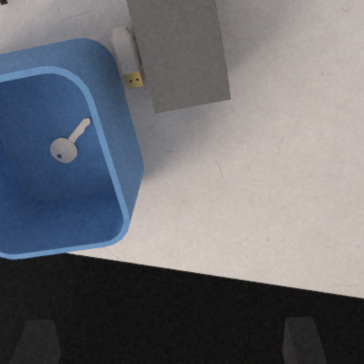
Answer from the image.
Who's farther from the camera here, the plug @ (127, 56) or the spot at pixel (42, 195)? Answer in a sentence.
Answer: Depth comparison of the plug @ (127, 56) and the spot at pixel (42, 195): the farther is the spot at pixel (42, 195).
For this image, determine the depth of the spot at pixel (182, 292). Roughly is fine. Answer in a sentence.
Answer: In this image, the depth of the spot at pixel (182, 292) is roughly 87cm.
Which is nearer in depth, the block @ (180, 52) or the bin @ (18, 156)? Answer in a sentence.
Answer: The block @ (180, 52) and the bin @ (18, 156) differ in depth, and the closer of them is the block.
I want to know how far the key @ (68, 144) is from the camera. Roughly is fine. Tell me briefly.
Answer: The z-distance from the camera to the key @ (68, 144) is 38cm.
